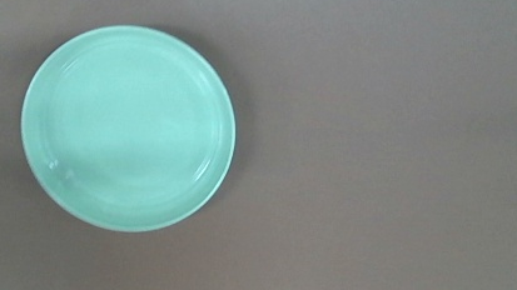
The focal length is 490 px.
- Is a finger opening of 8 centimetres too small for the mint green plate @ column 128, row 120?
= yes
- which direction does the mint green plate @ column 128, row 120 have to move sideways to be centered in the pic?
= right
